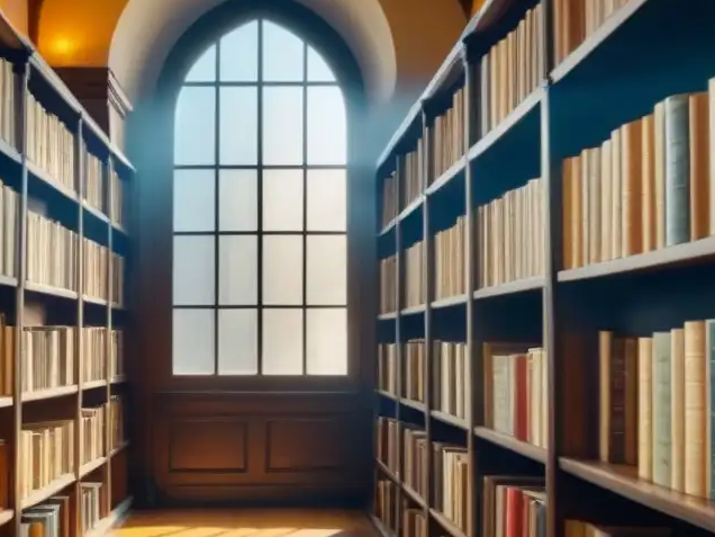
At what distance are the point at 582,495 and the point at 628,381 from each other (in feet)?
1.25

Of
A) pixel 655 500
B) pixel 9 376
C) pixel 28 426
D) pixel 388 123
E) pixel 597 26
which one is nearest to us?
pixel 655 500

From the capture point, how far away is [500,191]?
3.74 m

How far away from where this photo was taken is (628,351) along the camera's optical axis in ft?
7.51

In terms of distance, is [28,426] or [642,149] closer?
[642,149]

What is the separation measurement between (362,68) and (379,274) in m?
1.60

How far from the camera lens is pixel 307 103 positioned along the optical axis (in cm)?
735

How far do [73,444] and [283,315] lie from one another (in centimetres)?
252

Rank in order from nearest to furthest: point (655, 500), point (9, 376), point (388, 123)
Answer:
1. point (655, 500)
2. point (9, 376)
3. point (388, 123)

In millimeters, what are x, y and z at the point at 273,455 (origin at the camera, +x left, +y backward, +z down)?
(597, -6856, 1329)

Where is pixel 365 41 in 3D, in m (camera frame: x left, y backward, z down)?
(-0.06, -7.06, -1.64)

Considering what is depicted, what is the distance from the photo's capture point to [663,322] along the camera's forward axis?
254 centimetres

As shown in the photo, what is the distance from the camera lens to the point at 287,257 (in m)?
7.26

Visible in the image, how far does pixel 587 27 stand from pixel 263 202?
16.4ft

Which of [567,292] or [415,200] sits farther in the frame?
[415,200]

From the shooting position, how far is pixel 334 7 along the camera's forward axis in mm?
7144

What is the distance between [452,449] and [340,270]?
11.1 feet

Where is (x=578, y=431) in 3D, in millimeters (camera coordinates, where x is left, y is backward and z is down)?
(-551, -2476, 409)

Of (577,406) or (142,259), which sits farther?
(142,259)

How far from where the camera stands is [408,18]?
6.60 meters

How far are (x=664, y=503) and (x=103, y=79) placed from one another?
16.6ft

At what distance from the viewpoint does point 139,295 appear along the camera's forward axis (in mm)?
6887

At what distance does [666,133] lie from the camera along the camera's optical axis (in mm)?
1911
